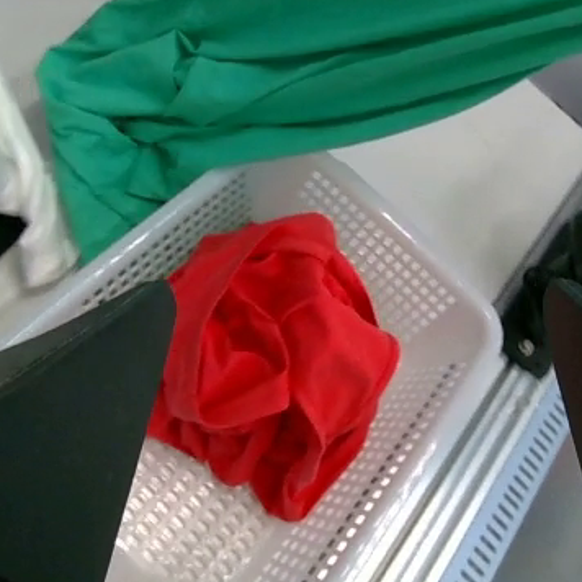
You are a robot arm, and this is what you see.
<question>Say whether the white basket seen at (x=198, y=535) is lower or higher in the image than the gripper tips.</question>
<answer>In the image, the white basket seen at (x=198, y=535) appears lower than the gripper tips.</answer>
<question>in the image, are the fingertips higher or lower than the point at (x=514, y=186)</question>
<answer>In the image, the fingertips appear lower than the point at (x=514, y=186).</answer>
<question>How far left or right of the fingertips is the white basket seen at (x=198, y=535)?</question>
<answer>12.1 cm left, approximately.</answer>
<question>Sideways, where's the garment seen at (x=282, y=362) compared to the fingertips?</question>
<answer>5.2 cm left, roughly.</answer>
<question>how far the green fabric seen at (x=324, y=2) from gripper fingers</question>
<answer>roughly 34.6 cm</answer>
